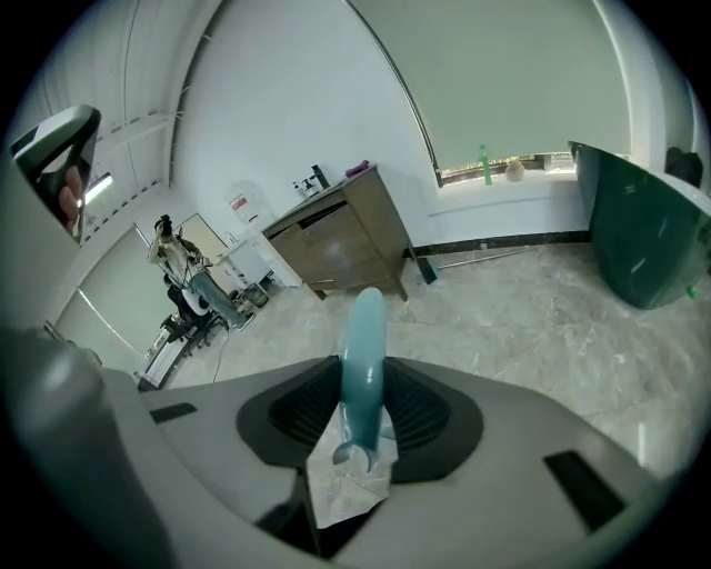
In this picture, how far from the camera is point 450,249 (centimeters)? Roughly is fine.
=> 117 cm
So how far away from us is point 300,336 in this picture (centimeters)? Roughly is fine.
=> 131 cm
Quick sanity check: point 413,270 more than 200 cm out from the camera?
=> no
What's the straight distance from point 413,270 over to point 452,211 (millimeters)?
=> 508 mm
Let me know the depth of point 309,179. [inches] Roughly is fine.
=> 47 in
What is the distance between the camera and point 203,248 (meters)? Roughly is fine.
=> 2.55 m
